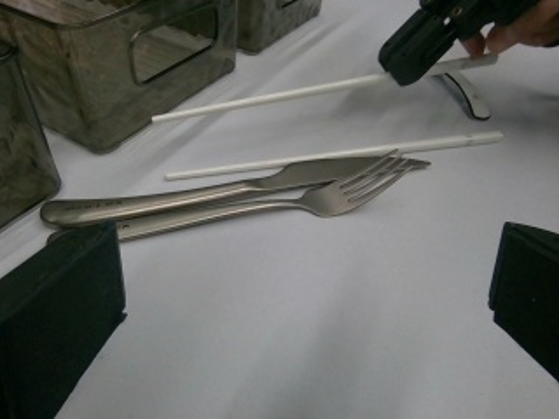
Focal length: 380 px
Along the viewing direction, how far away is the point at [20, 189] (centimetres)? About 18.0 cm
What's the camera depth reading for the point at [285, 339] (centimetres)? About 16.0 cm
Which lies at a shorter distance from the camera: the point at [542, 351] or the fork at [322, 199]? The point at [542, 351]
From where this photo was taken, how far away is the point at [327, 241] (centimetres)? About 20.0 cm
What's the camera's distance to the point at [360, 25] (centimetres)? About 41.6 cm
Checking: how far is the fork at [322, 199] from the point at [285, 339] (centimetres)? About 8.6 cm
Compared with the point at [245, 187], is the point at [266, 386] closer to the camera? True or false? True
